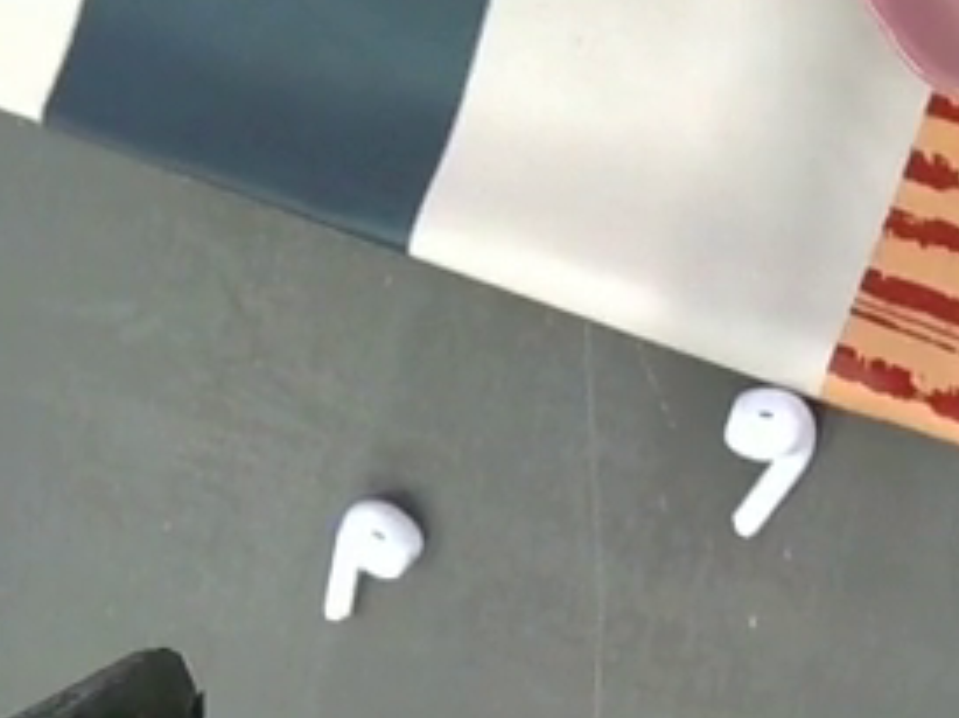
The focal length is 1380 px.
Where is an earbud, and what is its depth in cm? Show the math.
Location: (768, 425)
Opposite edges: (770, 387), (770, 520)
Apparent span = 520 - 387 = 133 px
Actual span ≈ 2.8 cm
Depth = focal length · actual span / apparent span = 1380 · 2.8 / 133 = 29.1 cm
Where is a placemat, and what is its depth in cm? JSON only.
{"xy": [530, 43], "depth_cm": 28.2}
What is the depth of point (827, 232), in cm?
27.4
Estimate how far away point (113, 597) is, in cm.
32.8
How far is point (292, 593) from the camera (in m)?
0.318
